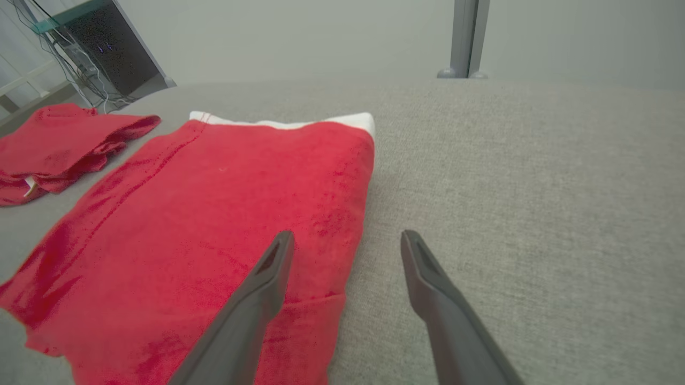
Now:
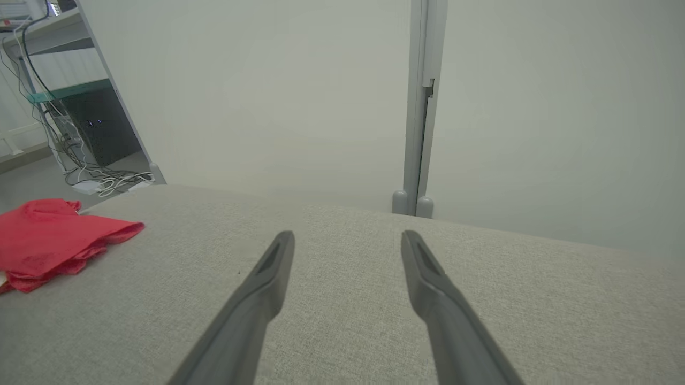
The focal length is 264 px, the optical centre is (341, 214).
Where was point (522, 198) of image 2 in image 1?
[609, 60]
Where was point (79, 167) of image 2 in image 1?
[103, 99]
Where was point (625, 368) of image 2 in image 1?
out of view
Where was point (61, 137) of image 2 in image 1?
[78, 70]
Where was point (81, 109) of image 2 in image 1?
[88, 34]
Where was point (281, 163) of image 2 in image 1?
[301, 54]
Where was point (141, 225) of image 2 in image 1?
[157, 119]
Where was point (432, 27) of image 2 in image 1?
out of view
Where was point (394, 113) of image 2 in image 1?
out of view
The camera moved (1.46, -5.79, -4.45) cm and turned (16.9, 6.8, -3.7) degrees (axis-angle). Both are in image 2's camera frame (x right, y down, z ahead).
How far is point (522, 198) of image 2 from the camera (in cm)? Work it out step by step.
Same point in image 1: (609, 60)
Lens distortion: too large to triangulate
Depth ≈ 56.1 cm
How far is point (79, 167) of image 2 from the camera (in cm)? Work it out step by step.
Same point in image 1: (103, 99)
Lens distortion: too large to triangulate
Depth ≈ 165.5 cm
